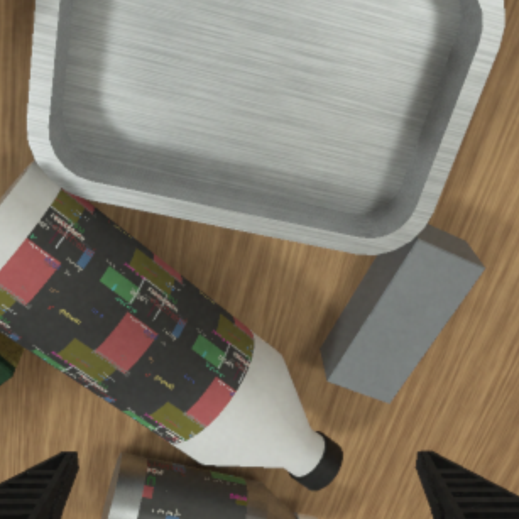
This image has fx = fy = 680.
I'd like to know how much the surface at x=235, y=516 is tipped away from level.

About 58°.

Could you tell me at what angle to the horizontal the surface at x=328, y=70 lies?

About 0°.

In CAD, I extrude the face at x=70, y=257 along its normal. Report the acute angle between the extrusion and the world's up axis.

About 45°.

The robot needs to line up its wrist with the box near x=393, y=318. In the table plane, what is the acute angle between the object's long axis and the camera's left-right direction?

About 65°.

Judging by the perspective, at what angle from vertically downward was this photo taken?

About 27°.

